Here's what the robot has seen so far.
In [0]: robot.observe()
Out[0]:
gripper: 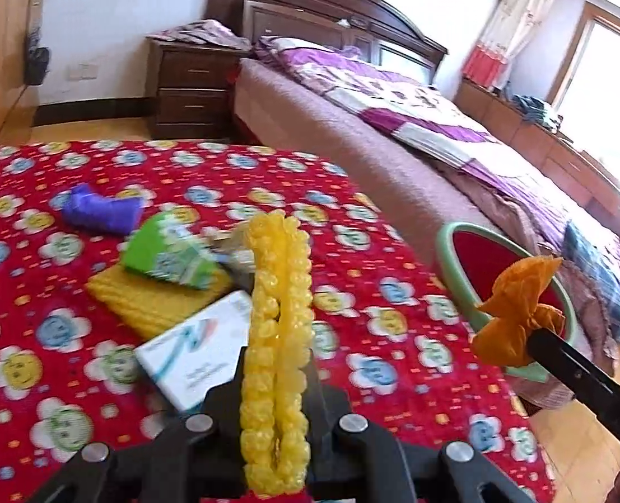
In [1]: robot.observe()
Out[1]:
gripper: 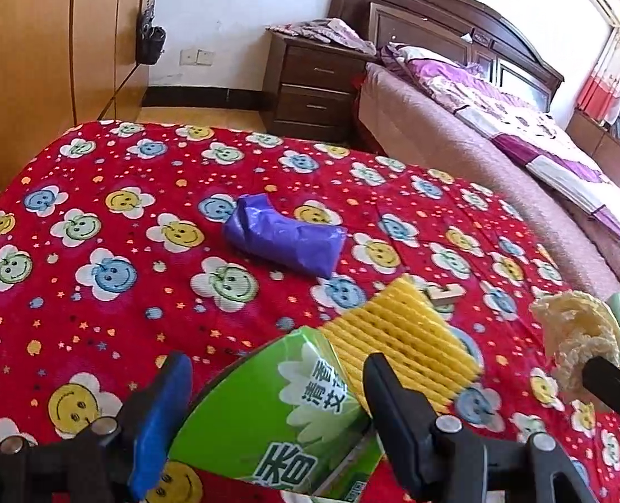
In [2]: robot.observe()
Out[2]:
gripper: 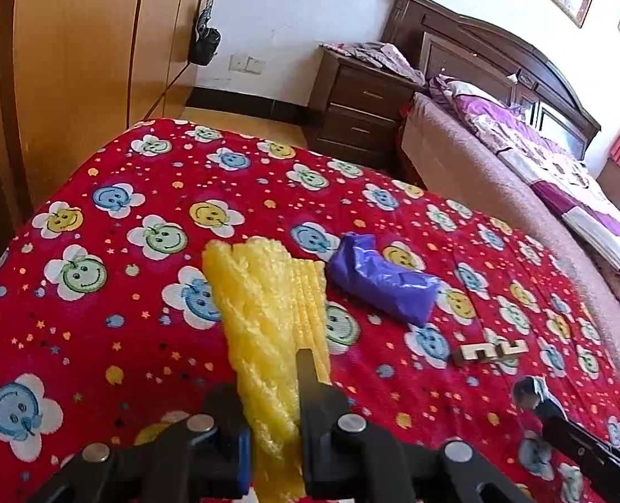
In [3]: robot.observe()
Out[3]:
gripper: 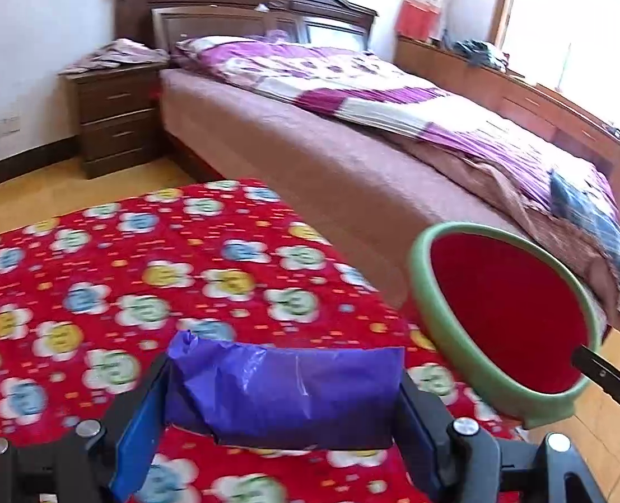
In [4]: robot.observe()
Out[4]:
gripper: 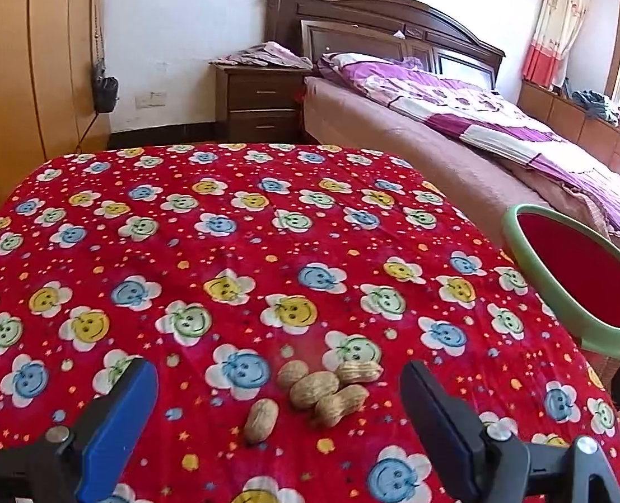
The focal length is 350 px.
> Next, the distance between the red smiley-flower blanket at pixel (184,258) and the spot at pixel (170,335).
My estimate is 0.082 m.
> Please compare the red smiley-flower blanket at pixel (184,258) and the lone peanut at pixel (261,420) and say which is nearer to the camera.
Should be the lone peanut.
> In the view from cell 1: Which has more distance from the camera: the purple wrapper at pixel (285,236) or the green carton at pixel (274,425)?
The purple wrapper is further away.
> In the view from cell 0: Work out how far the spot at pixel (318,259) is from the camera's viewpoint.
About 0.332 m from the camera.
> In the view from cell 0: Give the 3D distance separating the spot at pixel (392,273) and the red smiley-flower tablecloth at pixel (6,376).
Roughly 0.350 m in a straight line.
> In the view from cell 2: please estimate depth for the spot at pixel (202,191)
It's about 0.254 m away.
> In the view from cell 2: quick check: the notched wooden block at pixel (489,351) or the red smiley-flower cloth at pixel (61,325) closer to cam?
The nearer one is the red smiley-flower cloth.
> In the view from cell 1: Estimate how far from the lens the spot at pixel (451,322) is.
0.226 m or so.
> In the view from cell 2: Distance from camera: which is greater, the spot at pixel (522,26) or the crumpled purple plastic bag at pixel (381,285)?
The spot at pixel (522,26) lies farther out.
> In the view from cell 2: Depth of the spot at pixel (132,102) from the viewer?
Looks like 0.615 m.
